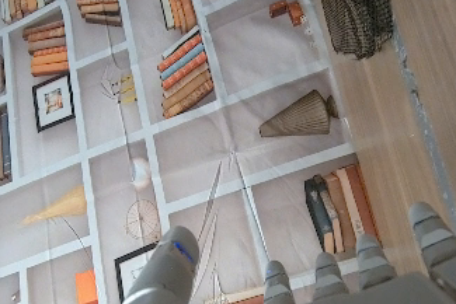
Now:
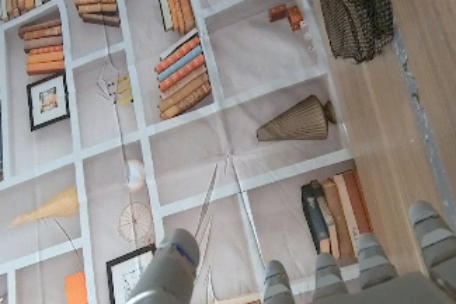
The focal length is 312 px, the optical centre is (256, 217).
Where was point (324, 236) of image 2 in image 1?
[328, 229]
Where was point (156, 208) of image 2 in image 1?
[162, 205]
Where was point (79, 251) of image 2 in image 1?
[88, 249]
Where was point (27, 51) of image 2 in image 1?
[31, 52]
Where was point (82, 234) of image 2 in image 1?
[90, 233]
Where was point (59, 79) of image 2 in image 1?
[63, 79]
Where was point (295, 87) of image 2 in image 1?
[297, 83]
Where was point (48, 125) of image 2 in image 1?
[54, 126]
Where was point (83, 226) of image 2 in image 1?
[91, 224]
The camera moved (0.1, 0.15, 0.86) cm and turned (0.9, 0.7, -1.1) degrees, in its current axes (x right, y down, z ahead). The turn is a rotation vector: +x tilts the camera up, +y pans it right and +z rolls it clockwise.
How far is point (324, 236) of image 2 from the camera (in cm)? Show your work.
Same point in image 1: (328, 229)
Lens distortion: small
With the camera's turn undone = (328, 229) rotated by (-0.9, -0.7, 1.1) degrees = (324, 235)
Disparity in y = 235 − 236 = -1 px, too small to triangulate
Estimated depth ≈ 48.8 cm
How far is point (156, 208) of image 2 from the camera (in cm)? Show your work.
Same point in image 1: (162, 205)
Lens distortion: small
With the camera's turn undone = (162, 205) rotated by (-0.9, -0.7, 1.1) degrees = (158, 208)
Disparity in x = 158 − 156 = 2 px, too small to triangulate
Estimated depth ≈ 55.0 cm
